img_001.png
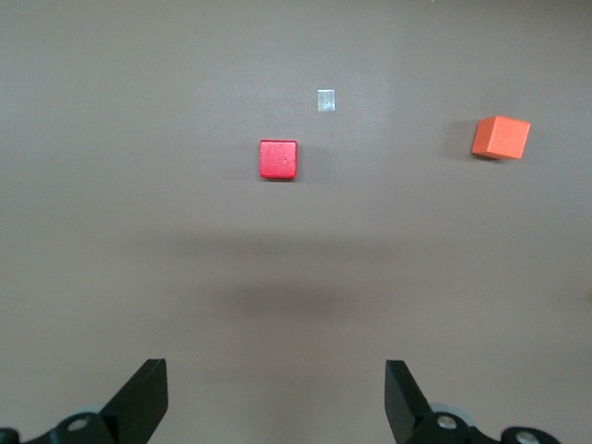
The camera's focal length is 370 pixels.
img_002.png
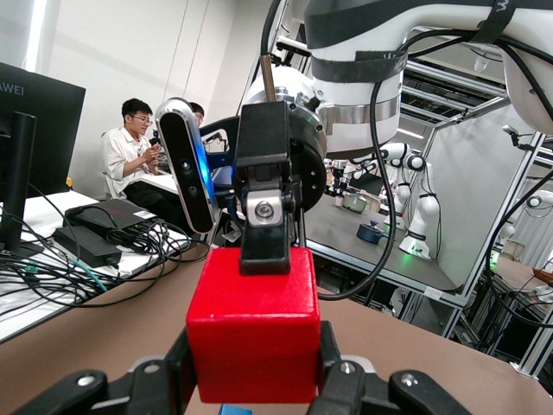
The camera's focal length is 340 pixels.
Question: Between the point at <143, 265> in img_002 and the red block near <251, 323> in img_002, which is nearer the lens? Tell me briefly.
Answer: Looks like the red block near <251, 323> in img_002.

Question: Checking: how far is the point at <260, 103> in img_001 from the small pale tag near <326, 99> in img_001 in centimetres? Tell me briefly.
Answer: About 9.3cm, straight-line.

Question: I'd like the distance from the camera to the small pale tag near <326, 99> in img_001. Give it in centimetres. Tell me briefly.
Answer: Close to 52.5cm.

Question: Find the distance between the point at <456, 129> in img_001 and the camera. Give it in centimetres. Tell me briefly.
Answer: 53.2cm or so.

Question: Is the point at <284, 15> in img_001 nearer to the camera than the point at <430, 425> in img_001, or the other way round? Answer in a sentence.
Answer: It looks like the point at <430, 425> in img_001 is nearer.

